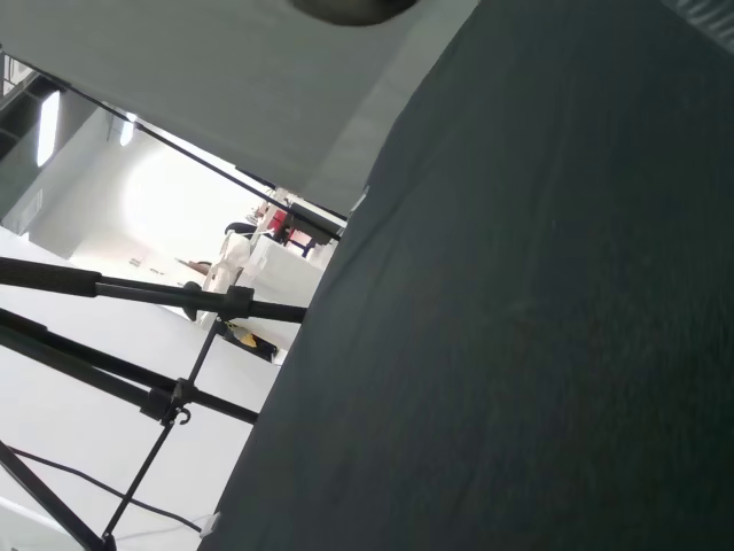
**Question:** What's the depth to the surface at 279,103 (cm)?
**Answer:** Around 173.7 cm

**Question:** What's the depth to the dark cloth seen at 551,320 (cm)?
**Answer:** Around 23.3 cm

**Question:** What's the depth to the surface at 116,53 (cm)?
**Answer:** Around 168.8 cm

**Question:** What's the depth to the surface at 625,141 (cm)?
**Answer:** Around 25.3 cm

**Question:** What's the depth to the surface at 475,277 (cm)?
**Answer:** Around 32.6 cm

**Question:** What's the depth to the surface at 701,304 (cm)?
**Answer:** Around 16.8 cm

